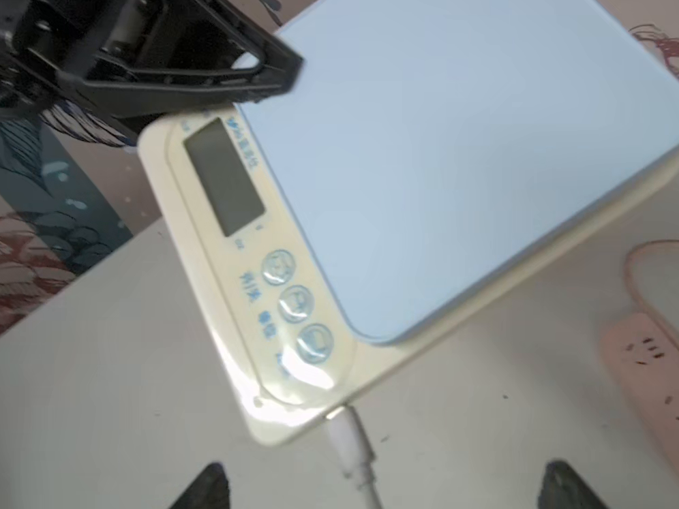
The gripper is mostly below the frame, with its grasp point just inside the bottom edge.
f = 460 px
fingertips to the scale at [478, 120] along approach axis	0.088 m
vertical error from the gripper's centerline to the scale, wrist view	up: 0.048 m
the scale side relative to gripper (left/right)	right
